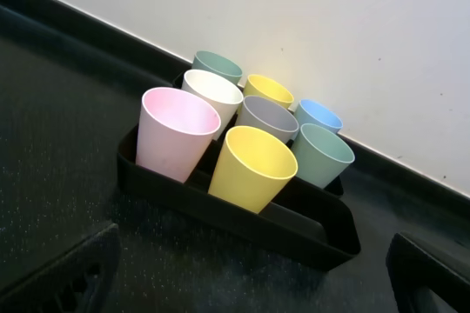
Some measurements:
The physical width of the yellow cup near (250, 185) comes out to 7.1 cm.
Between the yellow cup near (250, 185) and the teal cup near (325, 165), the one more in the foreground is the yellow cup.
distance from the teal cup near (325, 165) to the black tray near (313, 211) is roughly 6.3 cm
